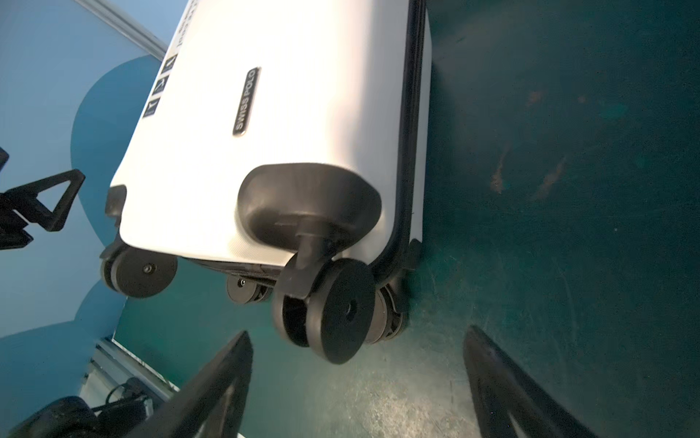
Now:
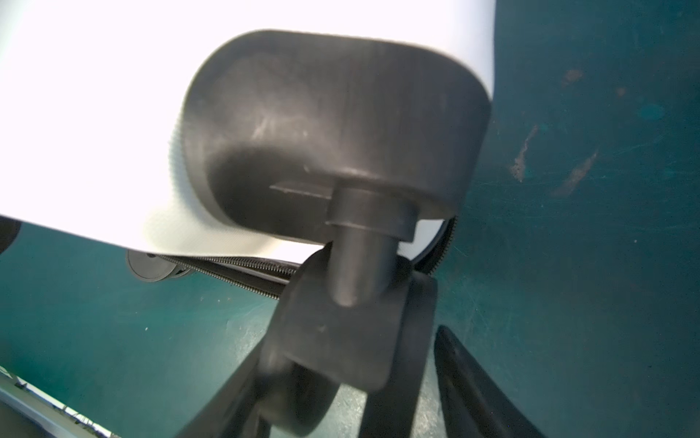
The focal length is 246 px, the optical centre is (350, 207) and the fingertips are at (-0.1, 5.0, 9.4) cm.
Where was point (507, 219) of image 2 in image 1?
[492, 227]
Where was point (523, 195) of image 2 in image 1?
[503, 205]
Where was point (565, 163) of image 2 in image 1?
[538, 171]
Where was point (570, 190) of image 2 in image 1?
[546, 193]
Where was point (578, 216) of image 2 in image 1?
[556, 215]
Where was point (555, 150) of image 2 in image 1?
[527, 162]
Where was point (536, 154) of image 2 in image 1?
[511, 168]
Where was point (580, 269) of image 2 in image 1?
[564, 262]
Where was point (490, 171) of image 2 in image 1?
[471, 190]
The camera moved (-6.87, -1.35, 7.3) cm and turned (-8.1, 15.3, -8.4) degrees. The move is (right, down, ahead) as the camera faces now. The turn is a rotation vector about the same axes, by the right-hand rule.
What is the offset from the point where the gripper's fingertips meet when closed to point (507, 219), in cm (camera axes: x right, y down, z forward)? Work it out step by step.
In image 1: (492, 227)
Lens distortion: small
With the camera's turn undone = (492, 227) rotated by (8.1, -15.3, 8.4) degrees = (413, 206)
Shift in x = 413 - 507 = -94 px
Pixels from centre = 413 - 350 = 63 px
Depth = (focal length × move right - pixels from centre × move ahead) / shift = (246 × (-6.87) - 63 × 7.3) / (-94) = (-1690.02 - 459.9) / (-94) = -2149.92 / (-94) = 22.9 cm
Right of the camera = (x - centre x) × depth / focal length = (507 - 350) × 22.9 / 246 = 14.6 cm
Down from the camera = (y - centre y) × depth / focal length = (219 - 207) × 22.9 / 246 = 1.1 cm
From the fingertips = (right, down, depth) - fingertips = (14.6, 1.1, 22.9) - (-0.1, 5.0, 9.4) = (14.7, -3.9, 13.5) cm
Would closing now pinch that exact spot? no
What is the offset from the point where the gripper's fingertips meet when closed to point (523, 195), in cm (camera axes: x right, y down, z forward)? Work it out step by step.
In image 1: (503, 205)
Lens distortion: small
With the camera's turn undone = (503, 205) rotated by (8.1, -15.3, 8.4) degrees = (425, 188)
Shift in x = 425 - 523 = -98 px
Pixels from centre = 425 - 350 = 75 px
Depth = (focal length × move right - pixels from centre × move ahead) / shift = (246 × (-6.87) - 75 × 7.3) / (-98) = (-1690.02 - 547.5) / (-98) = -2237.52 / (-98) = 22.8 cm
Right of the camera = (x - centre x) × depth / focal length = (523 - 350) × 22.8 / 246 = 16.0 cm
Down from the camera = (y - centre y) × depth / focal length = (195 - 207) × 22.8 / 246 = -1.1 cm
From the fingertips = (right, down, depth) - fingertips = (16.0, -1.1, 22.8) - (-0.1, 5.0, 9.4) = (16.1, -6.1, 13.4) cm
Would closing now pinch that exact spot? no
